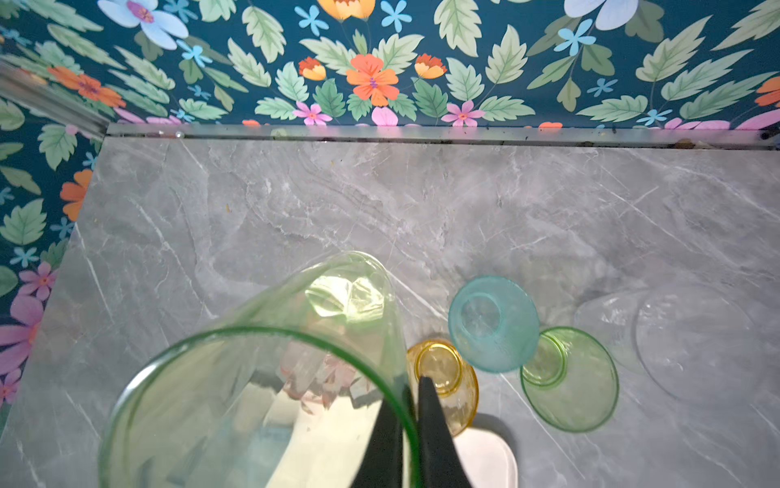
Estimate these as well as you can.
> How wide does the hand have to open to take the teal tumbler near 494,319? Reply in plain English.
That'd be about 7.9 centimetres.
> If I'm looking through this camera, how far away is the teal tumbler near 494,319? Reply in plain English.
Somewhere near 25.0 centimetres.
